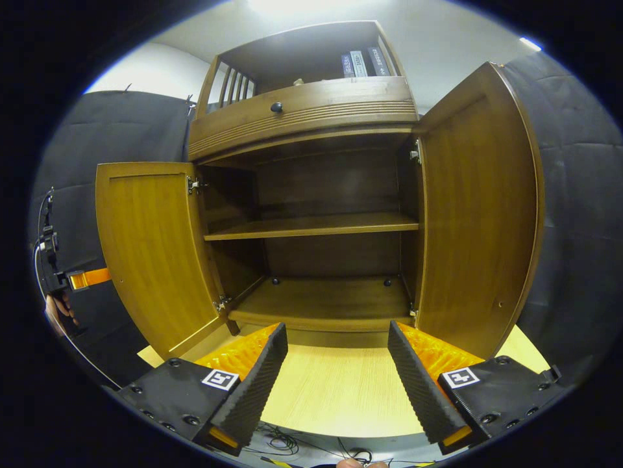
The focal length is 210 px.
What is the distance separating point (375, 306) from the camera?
531 millimetres

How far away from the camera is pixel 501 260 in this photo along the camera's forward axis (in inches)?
4.78

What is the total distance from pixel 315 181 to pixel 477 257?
0.61m

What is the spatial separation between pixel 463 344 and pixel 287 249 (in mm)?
685

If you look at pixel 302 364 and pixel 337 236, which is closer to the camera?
pixel 302 364

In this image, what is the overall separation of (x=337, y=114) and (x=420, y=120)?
0.16m

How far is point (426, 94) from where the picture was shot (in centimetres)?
92.0

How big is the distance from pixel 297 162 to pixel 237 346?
2.298ft

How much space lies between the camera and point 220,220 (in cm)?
55.6

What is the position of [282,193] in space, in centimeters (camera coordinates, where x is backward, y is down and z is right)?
(-73.8, -16.6, -10.7)

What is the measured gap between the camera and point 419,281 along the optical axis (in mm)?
386

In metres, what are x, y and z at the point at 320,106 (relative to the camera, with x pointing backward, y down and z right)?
(-0.345, -0.289, 0.010)

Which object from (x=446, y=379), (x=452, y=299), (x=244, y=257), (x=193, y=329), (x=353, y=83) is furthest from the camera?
(x=244, y=257)

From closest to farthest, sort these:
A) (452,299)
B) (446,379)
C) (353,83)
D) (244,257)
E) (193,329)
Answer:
(446,379)
(452,299)
(353,83)
(193,329)
(244,257)

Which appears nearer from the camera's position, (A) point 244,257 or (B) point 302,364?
(B) point 302,364

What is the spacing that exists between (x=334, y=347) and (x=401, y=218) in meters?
0.44

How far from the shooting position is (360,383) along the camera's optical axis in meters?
0.36

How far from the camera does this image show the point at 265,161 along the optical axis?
0.67m

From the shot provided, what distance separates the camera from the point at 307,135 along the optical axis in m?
0.37

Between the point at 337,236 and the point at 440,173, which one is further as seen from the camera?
the point at 337,236

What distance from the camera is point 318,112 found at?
0.35m

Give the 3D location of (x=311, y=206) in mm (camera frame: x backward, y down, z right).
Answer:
(-728, -110, 0)

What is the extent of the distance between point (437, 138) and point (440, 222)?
0.15 m
